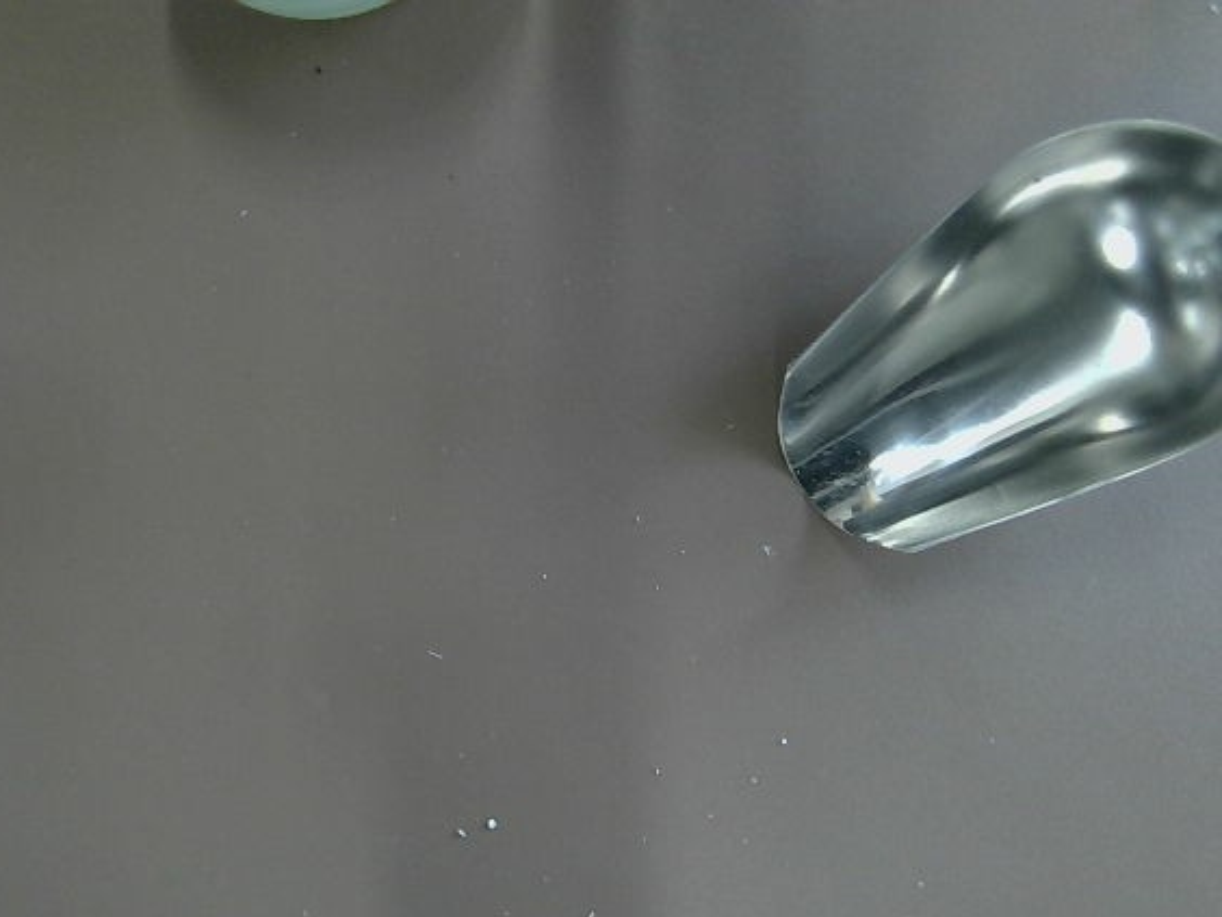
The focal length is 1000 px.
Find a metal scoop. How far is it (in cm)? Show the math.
Position in the image: (1017, 334)
Endpoints: (965, 201), (1075, 496)
Size in the image = √((1075 - 965)² + (496 - 201)²) = 315 px
Real size ≈ 9.3 cm
Distance = focal length × real size / size in the image = 1000 × 9.3 / 315 = 29.5 cm
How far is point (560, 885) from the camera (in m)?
0.338
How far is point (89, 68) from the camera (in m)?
0.377
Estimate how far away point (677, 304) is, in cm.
34.0
